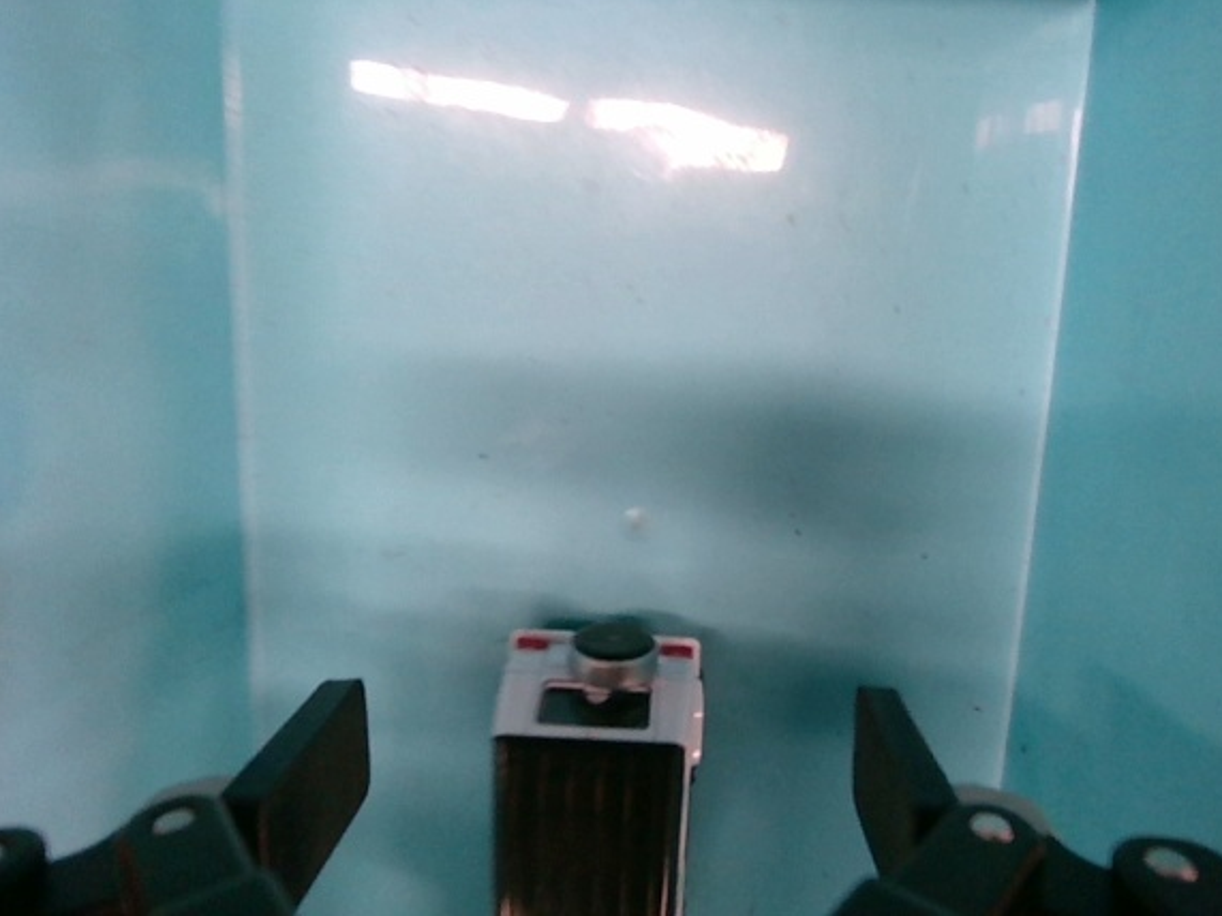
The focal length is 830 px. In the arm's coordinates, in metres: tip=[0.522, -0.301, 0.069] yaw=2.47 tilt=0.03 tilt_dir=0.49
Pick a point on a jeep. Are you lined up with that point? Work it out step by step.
Jeep: at (600, 771)
Going straight down, the gripper lands at: (634, 590)
Error right in the image ≈ -0.006 m
Error up in the image ≈ -0.024 m
Image right, in the arm's axes = (cos(yaw), sin(yaw)) = (cos(2.47), sin(2.47)) = (-0.783, 0.622)
Image up, in the arm's axes = (-sin(yaw), cos(yaw)) = (-0.622, -0.783)
Move = error right × image right + error up × image up = -0.006 × (-0.783, 0.622) + (-0.024) × (-0.622, -0.783) = (0.020, 0.015) m
New position = tip + move = (0.522, -0.301) + (0.020, 0.015) = (0.542, -0.286) m
Distance to move = √(0.020² + 0.015²) = 0.025 m
Lined up (within 0.02 m)? 0.025 ≥ 0.02, so no
